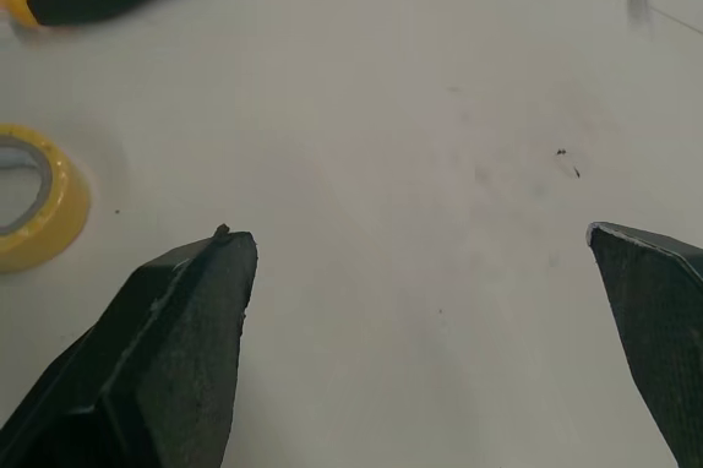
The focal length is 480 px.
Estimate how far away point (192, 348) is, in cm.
6.7
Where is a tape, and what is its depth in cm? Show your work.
Pixel: (50, 224)
Endpoints: (44, 137), (44, 261)
Size in the image = 261 - 137 = 124 px
Real size ≈ 3.9 cm
Distance = focal length · real size / size in the image = 480 · 3.9 / 124 = 15.1 cm
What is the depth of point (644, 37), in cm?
22.8
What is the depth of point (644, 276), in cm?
7.9
